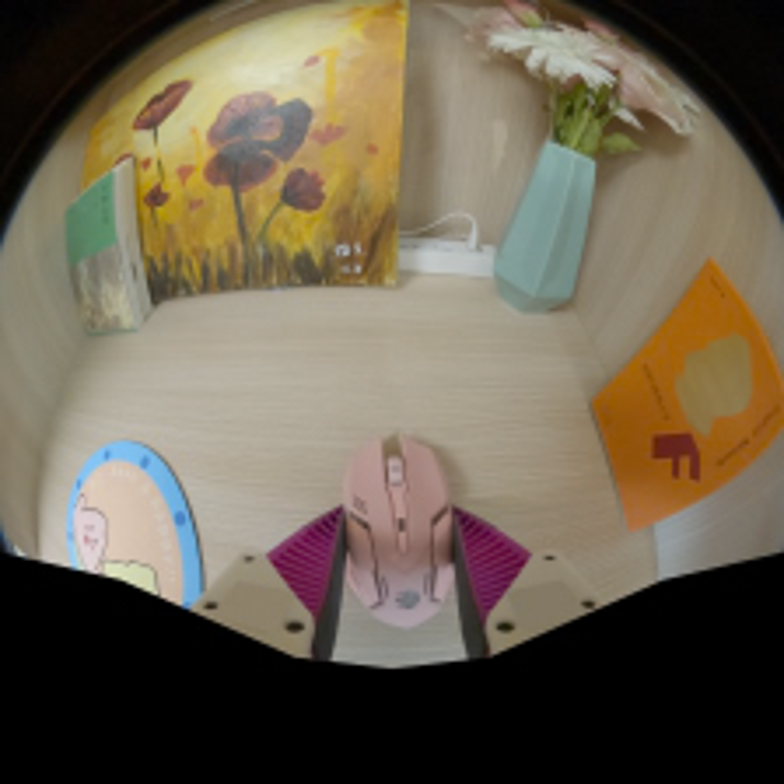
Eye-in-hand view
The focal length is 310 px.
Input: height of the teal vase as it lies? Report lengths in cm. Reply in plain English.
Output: The teal vase stands 18.9 centimetres high.
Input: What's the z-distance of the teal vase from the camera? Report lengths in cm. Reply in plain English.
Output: The teal vase is at a depth of 25.6 centimetres.
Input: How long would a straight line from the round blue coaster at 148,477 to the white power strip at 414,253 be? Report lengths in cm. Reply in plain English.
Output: Taking depth into account, the round blue coaster at 148,477 and the white power strip at 414,253 are 36.2 centimetres apart.
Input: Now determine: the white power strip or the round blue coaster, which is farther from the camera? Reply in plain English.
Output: In terms of distance to the camera, between the white power strip and the round blue coaster the larger belongs to the white power strip.
